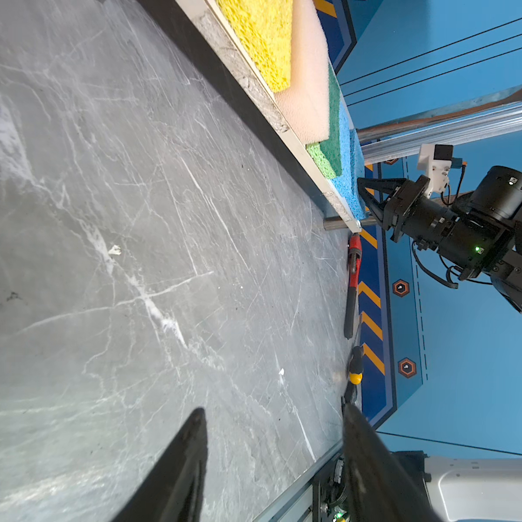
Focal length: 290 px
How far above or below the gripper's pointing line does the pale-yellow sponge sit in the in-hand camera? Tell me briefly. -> Looks like 13.1 centimeters up.
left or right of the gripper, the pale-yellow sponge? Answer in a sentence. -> For the pale-yellow sponge, it's left.
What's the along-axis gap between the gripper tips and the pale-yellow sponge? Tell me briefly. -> About 16.9 centimeters.
